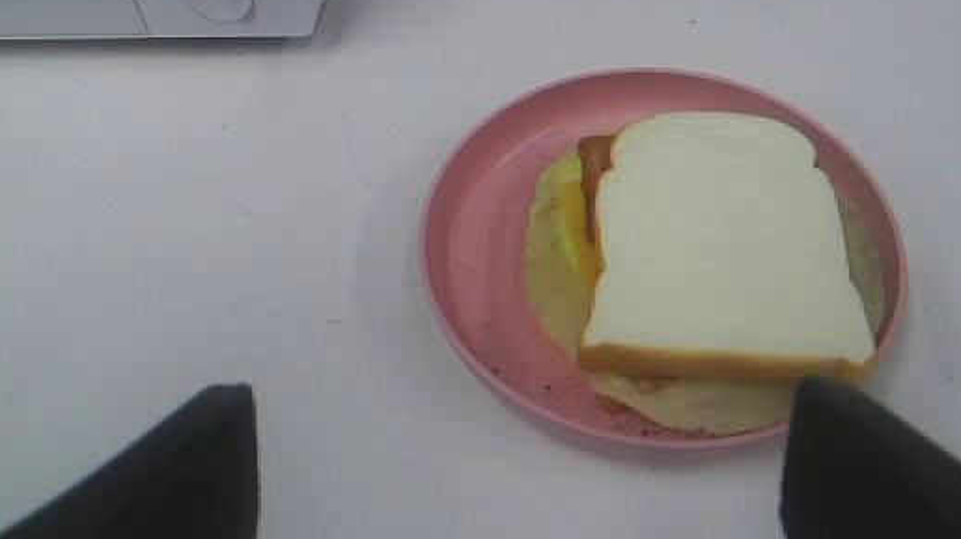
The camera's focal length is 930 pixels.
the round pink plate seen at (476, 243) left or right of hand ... left
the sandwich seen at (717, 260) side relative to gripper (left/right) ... right
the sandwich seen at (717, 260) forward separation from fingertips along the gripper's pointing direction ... 24.0 centimetres
